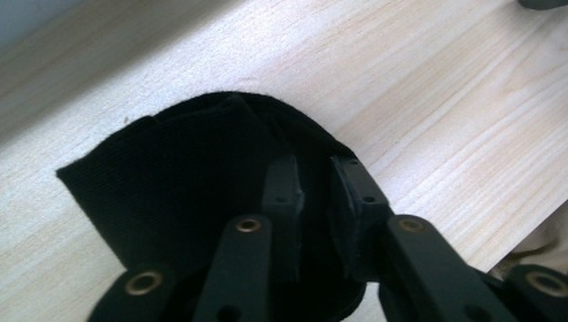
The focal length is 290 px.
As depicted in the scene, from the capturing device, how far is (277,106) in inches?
4.17

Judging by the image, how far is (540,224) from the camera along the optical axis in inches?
6.20

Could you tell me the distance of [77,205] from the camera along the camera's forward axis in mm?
107

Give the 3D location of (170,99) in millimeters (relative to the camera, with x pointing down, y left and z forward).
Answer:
(-24, 44, 114)

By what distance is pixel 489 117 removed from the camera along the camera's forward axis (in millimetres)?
146

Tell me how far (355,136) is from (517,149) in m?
0.093

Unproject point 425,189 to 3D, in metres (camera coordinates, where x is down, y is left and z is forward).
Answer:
(0.014, -0.070, 0.142)

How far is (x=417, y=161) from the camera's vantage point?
14.0 centimetres

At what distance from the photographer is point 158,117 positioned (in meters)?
0.101

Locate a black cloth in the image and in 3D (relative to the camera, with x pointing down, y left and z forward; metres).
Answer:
(174, 176), at (0.005, 0.034, 0.091)

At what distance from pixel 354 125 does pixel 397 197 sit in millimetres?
41

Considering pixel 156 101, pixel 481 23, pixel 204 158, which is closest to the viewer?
pixel 204 158

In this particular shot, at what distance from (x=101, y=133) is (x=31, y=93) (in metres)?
0.027

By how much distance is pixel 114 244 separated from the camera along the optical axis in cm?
9.2

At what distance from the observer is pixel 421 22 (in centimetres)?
13.5

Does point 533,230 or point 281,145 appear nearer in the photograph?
point 281,145

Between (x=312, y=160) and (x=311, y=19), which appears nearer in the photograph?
(x=312, y=160)

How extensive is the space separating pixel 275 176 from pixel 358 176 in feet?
0.082
